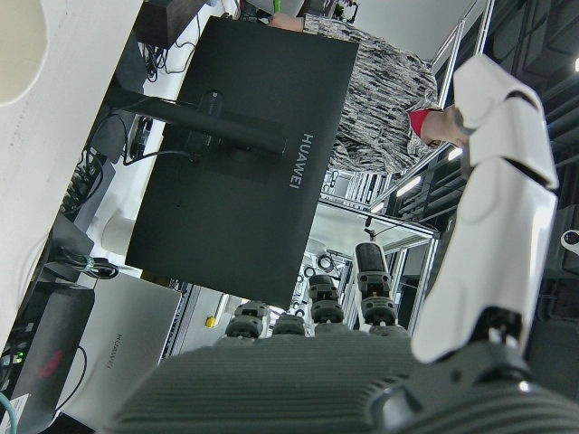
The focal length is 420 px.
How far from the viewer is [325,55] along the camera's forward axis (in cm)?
81.5

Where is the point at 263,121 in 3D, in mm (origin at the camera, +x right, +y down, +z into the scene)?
(-51, -185, 788)

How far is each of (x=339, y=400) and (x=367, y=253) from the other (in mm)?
148

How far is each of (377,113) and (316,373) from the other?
1.70 metres

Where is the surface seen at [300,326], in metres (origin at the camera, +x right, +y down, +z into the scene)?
(0.005, 0.050, 0.198)

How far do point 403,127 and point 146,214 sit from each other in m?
1.24

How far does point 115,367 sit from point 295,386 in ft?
2.91

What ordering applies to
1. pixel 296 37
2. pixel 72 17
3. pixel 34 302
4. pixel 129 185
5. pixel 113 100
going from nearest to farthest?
pixel 72 17 → pixel 34 302 → pixel 113 100 → pixel 296 37 → pixel 129 185

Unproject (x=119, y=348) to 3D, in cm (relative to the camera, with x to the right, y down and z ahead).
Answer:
(-35.4, 26.6, 86.8)

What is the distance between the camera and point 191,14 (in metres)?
0.83

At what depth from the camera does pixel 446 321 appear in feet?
0.31

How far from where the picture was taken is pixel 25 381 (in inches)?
25.93

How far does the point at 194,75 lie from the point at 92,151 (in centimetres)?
24.2

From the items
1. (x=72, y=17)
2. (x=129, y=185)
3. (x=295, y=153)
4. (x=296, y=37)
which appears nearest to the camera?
(x=72, y=17)

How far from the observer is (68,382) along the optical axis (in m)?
0.86

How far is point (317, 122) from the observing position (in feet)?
2.57

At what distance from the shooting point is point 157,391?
10.7 centimetres

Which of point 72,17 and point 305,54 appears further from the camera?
point 305,54

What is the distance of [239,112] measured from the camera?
796 millimetres

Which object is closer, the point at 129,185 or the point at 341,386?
the point at 341,386

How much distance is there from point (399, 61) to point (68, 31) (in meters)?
1.43

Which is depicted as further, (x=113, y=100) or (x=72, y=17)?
(x=113, y=100)

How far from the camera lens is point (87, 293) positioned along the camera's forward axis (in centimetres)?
76.8
